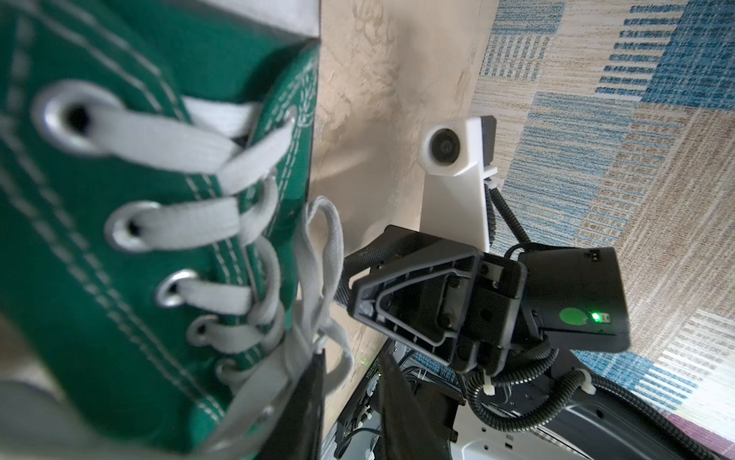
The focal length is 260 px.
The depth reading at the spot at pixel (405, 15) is 18.0 cm.
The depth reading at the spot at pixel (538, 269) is 19.1 cm.
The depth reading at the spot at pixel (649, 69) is 39.9 cm.
